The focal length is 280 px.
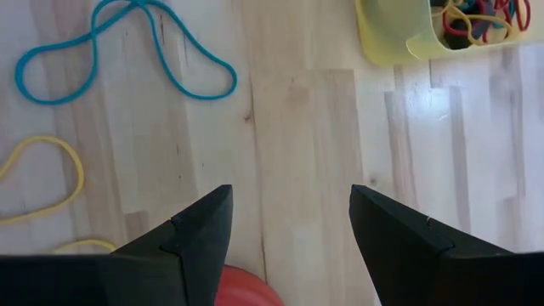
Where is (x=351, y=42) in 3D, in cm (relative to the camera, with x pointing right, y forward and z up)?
(6.4, 21.9, 8.8)

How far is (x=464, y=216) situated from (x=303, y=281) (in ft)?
0.616

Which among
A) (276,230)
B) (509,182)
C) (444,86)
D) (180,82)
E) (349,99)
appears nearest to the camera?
(180,82)

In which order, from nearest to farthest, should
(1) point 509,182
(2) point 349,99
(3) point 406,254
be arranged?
(3) point 406,254 → (2) point 349,99 → (1) point 509,182

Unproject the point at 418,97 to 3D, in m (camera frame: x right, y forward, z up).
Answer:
(0.134, 0.249, 0.050)

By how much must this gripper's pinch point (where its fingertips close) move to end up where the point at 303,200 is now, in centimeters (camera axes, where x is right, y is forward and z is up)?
(1.4, 9.7, -1.7)

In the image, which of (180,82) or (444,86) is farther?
(444,86)

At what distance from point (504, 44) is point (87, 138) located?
1.291 feet

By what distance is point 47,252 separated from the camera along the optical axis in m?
0.147

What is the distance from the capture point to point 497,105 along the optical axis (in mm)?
293

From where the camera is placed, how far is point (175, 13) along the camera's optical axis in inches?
6.64

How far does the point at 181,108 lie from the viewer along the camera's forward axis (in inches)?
6.75

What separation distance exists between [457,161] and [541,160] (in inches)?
5.82

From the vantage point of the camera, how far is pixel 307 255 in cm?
20.9

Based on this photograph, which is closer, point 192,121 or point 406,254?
point 406,254

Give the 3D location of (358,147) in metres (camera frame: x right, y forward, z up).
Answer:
(0.071, 0.224, 0.004)

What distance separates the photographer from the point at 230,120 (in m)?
0.184

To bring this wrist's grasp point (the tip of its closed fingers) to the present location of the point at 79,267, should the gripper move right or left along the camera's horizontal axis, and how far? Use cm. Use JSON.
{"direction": "left", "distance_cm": 3.5}

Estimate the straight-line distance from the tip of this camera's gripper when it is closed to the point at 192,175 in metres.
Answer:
0.089

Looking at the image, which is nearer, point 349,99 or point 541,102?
point 349,99

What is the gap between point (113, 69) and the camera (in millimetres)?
157

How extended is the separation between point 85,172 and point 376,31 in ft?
0.709

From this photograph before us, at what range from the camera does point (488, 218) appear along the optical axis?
0.957 feet

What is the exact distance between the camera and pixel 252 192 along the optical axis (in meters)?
0.191

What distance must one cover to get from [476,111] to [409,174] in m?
0.111

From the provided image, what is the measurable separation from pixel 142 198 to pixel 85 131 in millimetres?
49

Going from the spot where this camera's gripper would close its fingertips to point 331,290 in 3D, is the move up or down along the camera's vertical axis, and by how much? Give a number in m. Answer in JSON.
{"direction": "down", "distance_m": 0.091}
